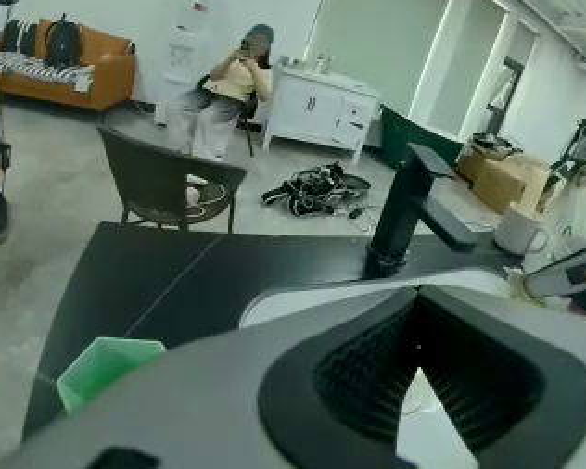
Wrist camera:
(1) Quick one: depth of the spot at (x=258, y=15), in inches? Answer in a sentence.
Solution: The spot at (x=258, y=15) appears at a camera distance of 90.7 inches.
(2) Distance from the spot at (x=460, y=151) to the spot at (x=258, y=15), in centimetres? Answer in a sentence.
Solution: Between the spot at (x=258, y=15) and the spot at (x=460, y=151), the distance is 272.6 centimetres.
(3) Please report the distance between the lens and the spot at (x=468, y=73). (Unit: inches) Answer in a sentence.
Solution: The range from the camera to the spot at (x=468, y=73) is 110.2 inches.
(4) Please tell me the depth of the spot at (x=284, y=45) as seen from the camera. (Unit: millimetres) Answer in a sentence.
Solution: The spot at (x=284, y=45) is at a depth of 2511 millimetres.
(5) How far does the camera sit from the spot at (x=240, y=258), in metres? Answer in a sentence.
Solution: Looking through the camera, the spot at (x=240, y=258) is about 0.400 metres away.
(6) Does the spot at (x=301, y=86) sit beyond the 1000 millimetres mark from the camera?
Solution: yes
